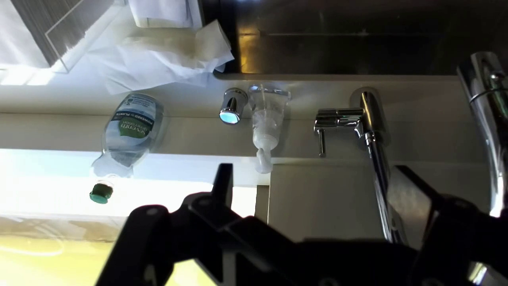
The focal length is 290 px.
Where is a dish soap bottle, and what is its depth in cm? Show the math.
Pixel: (133, 126)
Edges: (90, 198), (154, 98)
Size in pixels = √((154 − 90)² + (198 − 98)²) = 119 px
Physical size ≈ 22.2 cm
Depth = focal length × physical size ÷ size in pixels = 290 × 22.2 ÷ 119 = 54.1 cm
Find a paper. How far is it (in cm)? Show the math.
Pixel: (147, 62)
Edges: (100, 74), (230, 48)
Size in pixels = √((230 − 100)² + (74 − 48)²) = 133 px
Physical size ≈ 22.5 cm
Depth = focal length × physical size ÷ size in pixels = 290 × 22.5 ÷ 133 = 49.1 cm
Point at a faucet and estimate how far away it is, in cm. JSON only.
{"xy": [360, 118], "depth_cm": 49.2}
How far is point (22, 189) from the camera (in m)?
0.76
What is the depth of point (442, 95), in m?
0.54
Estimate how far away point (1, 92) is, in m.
0.62
